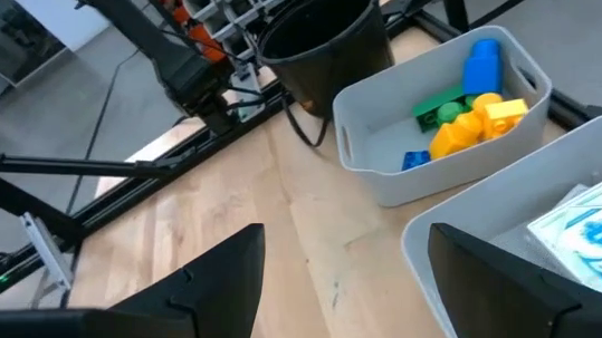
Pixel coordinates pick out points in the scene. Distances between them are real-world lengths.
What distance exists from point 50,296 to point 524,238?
28.72 inches

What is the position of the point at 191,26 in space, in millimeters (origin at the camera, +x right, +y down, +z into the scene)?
(-752, -983, 2514)

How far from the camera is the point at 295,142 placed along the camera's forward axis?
0.556 m

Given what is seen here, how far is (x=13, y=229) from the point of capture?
111.53 inches

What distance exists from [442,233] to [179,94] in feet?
1.740

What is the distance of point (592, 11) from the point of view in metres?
1.511

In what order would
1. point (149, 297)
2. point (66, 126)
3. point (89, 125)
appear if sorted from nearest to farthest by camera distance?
point (149, 297)
point (89, 125)
point (66, 126)

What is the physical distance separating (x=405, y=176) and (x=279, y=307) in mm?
195

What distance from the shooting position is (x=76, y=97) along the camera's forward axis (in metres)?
4.332

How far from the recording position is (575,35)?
148.3 cm

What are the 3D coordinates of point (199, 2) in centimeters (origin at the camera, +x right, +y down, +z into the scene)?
(-56.3, -92.4, 202.9)

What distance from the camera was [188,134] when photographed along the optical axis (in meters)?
0.733

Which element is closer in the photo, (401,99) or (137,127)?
(401,99)

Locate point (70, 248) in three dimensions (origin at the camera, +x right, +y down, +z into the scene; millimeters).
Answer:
(-433, 150, 684)

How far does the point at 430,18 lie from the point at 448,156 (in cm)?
31.5

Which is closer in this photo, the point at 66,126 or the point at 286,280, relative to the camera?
the point at 286,280

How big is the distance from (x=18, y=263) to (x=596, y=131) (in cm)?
95.4

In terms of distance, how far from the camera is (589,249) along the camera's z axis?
0.242 m

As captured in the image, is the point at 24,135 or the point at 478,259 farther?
the point at 24,135

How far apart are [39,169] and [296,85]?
1.467ft

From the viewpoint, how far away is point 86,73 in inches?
189.76

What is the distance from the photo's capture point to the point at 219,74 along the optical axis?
59.3cm

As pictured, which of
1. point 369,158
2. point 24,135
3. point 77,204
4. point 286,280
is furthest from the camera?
point 24,135
